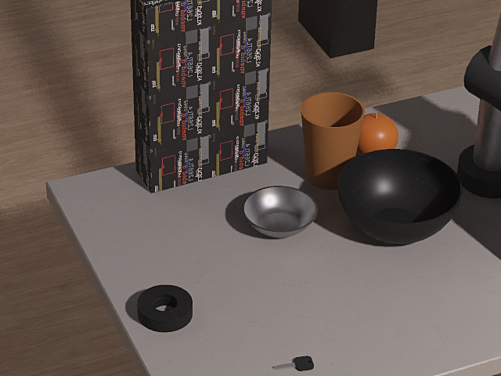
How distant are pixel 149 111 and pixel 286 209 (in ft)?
0.766

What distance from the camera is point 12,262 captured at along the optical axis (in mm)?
3495

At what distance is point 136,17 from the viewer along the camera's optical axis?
211.9 centimetres

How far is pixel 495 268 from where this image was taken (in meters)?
2.134

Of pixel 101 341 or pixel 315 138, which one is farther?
pixel 101 341

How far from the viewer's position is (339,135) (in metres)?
2.195

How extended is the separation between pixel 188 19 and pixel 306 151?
269mm

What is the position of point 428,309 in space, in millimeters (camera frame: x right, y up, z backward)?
(228, -155, -2067)

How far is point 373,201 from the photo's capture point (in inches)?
87.74

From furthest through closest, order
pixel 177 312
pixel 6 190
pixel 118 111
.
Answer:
1. pixel 118 111
2. pixel 6 190
3. pixel 177 312

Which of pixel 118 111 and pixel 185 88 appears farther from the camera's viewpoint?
pixel 118 111

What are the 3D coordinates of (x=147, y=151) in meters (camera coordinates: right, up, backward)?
(-0.142, 0.050, -2.220)

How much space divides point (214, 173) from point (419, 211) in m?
0.294

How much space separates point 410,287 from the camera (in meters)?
2.101

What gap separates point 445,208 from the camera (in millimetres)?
2191

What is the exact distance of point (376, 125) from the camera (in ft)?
7.505

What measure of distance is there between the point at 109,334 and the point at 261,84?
1.217 metres
